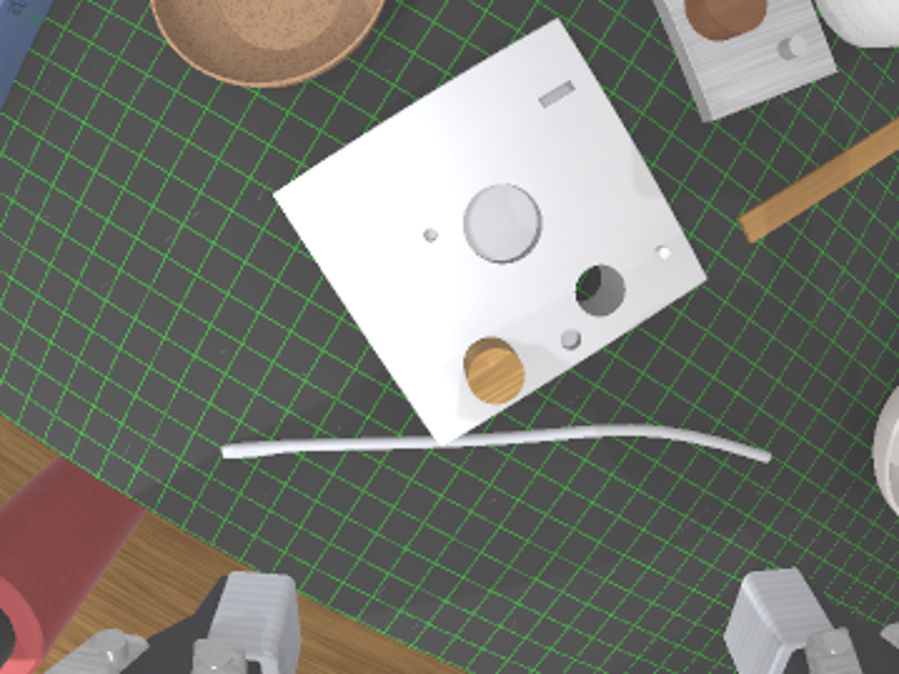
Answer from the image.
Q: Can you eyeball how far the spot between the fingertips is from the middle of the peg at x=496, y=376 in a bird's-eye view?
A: 24 mm
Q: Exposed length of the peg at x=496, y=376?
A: 22 mm
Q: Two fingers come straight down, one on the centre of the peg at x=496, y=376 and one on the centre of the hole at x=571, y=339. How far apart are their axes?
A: 37 mm
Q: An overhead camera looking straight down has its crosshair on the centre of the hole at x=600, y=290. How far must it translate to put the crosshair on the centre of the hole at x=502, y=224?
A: 53 mm
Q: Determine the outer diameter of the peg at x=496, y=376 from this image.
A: 24 mm
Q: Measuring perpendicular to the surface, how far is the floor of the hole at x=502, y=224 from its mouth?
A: 12 mm
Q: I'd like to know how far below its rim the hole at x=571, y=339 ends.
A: 7 mm
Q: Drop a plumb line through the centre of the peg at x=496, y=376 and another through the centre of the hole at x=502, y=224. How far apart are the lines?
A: 61 mm
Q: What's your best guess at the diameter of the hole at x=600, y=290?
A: 23 mm
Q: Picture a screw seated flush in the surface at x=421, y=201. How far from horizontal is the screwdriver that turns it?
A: 90°
